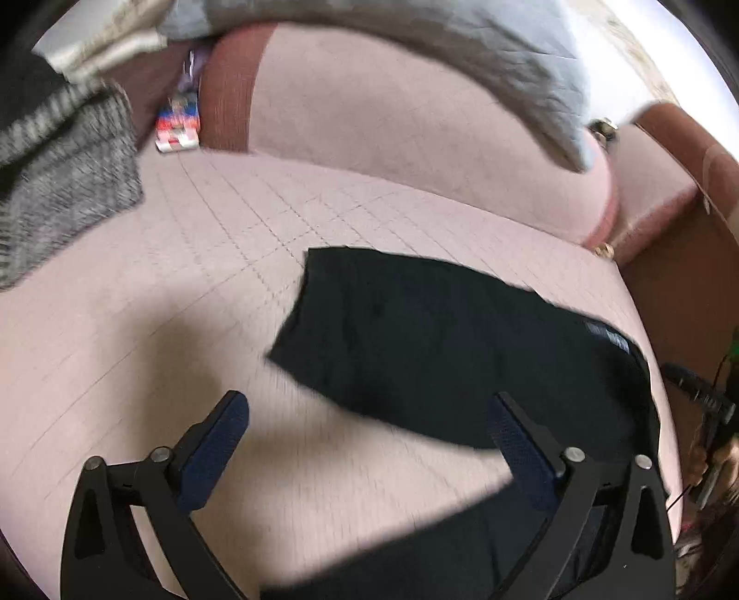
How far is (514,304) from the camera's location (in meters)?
0.260

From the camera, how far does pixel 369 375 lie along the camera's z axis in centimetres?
17.5

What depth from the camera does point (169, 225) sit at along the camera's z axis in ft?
0.657

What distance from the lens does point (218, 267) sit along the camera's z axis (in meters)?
0.195

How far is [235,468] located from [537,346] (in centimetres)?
26.9

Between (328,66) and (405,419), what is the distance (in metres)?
0.368

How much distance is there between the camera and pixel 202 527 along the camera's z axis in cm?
10.3

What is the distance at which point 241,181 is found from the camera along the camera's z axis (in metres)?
0.257

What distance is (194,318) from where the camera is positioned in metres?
0.168

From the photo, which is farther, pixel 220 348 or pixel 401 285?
pixel 401 285

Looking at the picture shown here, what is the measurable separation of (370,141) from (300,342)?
0.272m

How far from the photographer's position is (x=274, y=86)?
0.246 metres

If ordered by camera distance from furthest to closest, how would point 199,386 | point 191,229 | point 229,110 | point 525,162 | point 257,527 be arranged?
point 525,162
point 229,110
point 191,229
point 199,386
point 257,527

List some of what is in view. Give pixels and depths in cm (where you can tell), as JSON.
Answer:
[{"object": "colourful packet", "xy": [178, 120], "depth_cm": 24.7}, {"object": "grey knitted garment", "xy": [65, 185]}, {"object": "pink quilted sofa seat", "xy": [194, 259], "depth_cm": 19.2}]

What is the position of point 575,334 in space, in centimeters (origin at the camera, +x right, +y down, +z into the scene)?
(24.7, 3.0, 27.0)

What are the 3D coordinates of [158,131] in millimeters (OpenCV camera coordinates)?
(-265, -227, 233)

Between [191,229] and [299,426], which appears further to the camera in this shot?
[191,229]

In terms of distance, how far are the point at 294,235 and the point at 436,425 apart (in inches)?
7.42
